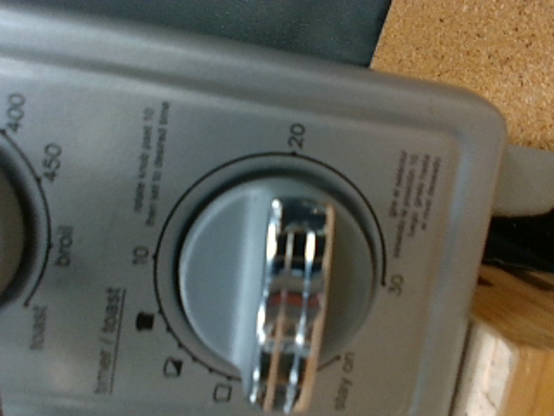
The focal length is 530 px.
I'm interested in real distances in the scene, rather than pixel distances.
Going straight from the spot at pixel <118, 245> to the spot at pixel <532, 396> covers 87 mm.
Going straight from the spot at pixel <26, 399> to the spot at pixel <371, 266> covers 67 mm.
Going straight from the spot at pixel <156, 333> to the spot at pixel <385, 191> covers 50 mm.
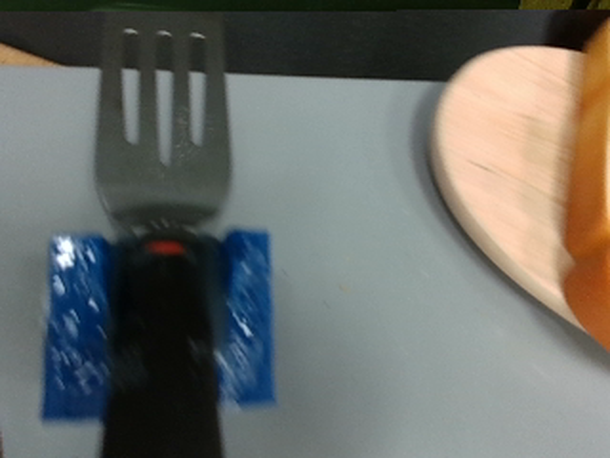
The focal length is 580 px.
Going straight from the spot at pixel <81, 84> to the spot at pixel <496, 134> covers 145 mm.
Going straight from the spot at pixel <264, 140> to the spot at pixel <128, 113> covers 46 mm.
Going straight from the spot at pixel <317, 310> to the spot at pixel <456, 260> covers 55 mm.
